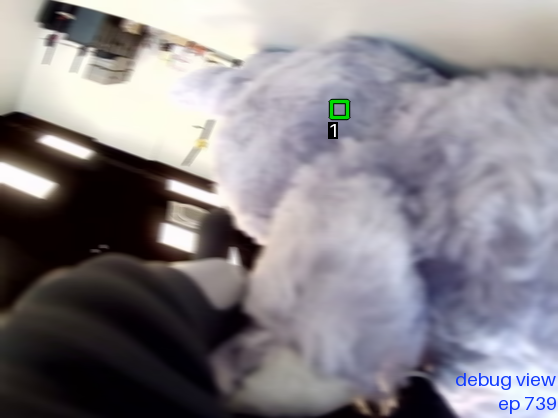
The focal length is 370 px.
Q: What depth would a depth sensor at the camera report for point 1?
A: 3.7 in
